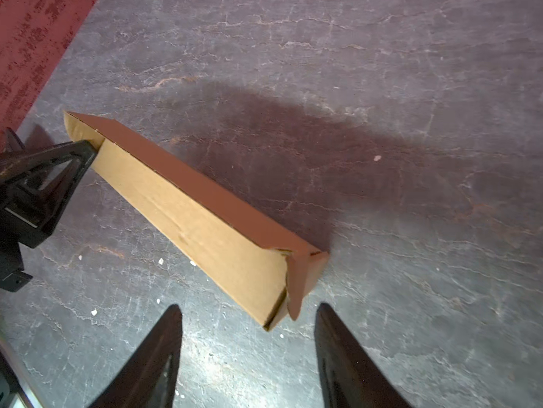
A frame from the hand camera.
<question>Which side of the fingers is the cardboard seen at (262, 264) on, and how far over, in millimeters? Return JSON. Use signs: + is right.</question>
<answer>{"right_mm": 12}</answer>
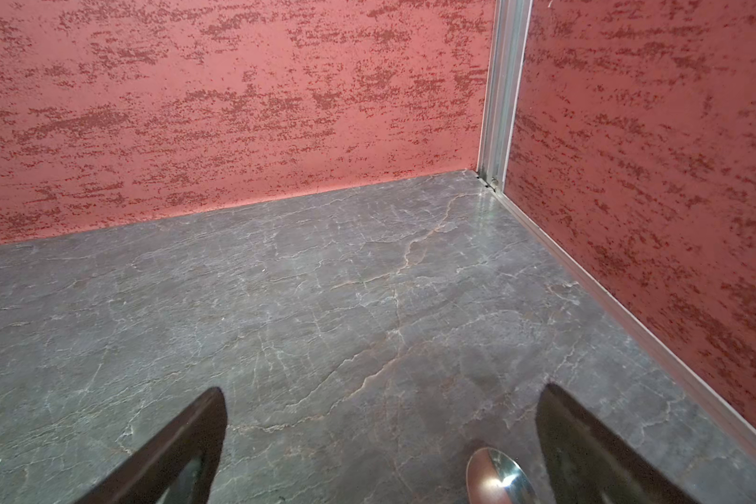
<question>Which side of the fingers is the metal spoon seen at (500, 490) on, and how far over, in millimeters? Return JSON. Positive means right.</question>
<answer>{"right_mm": 66}</answer>
